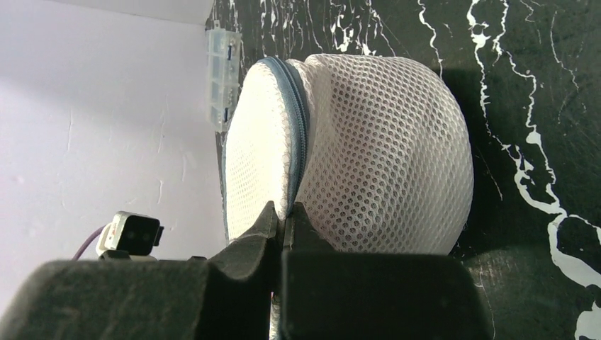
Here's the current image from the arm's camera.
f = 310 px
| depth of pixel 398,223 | 15cm |
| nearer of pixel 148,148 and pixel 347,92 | pixel 347,92 |
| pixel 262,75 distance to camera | 15cm |
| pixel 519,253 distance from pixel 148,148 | 78cm |
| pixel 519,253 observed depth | 18cm |
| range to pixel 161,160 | 77cm |
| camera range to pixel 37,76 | 68cm |
